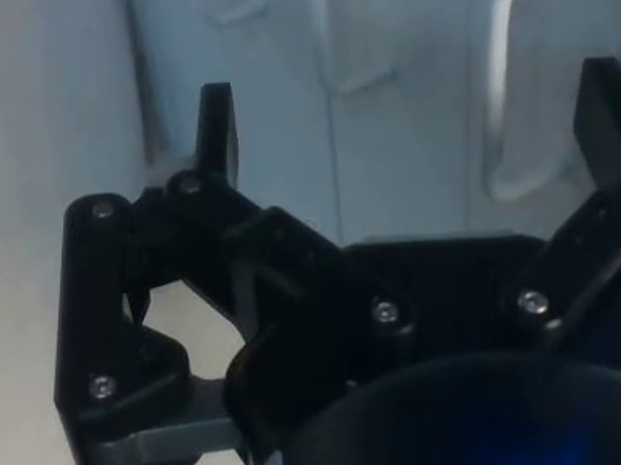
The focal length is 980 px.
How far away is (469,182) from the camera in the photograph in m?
0.318

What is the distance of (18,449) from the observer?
1.922 feet

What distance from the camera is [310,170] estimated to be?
40.5 cm

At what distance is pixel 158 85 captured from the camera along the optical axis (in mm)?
504

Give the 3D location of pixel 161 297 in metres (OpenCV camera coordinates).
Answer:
(-0.091, 0.039, 0.595)

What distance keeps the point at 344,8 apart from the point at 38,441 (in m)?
0.381

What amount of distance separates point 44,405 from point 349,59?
0.345m

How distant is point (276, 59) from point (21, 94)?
15.9 centimetres

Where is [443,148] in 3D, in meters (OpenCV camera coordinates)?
(0.043, -0.027, 0.321)

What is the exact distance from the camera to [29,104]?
0.485m

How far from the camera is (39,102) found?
1.600 feet

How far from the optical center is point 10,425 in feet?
1.882

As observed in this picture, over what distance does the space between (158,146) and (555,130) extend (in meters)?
0.303

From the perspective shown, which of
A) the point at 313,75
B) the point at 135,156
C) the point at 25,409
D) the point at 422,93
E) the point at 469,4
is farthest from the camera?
the point at 25,409

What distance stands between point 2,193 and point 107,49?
0.300ft

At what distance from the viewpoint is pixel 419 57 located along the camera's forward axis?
308mm

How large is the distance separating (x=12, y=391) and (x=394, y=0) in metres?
0.363

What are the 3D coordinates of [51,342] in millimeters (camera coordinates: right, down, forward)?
(-149, 63, 563)

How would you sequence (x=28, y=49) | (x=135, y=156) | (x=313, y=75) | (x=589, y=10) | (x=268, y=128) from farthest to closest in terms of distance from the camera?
(x=135, y=156)
(x=28, y=49)
(x=268, y=128)
(x=313, y=75)
(x=589, y=10)

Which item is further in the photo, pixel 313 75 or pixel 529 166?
pixel 313 75

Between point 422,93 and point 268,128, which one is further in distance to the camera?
point 268,128

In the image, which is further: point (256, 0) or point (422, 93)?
point (256, 0)

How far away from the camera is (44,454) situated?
0.599 m
